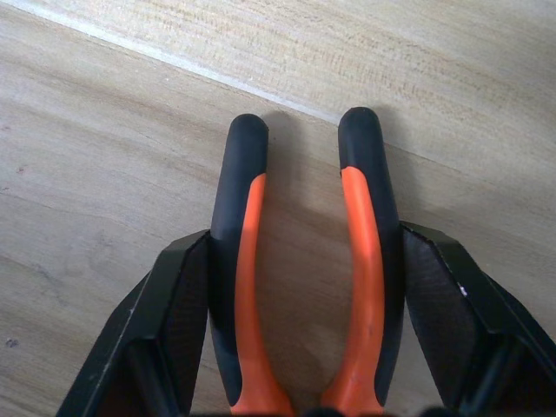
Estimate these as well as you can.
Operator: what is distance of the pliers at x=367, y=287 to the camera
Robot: 91 millimetres
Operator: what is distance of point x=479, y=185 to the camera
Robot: 114 millimetres
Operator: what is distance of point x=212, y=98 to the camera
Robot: 117 millimetres
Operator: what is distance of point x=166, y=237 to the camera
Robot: 109 millimetres
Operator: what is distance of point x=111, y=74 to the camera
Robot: 116 millimetres
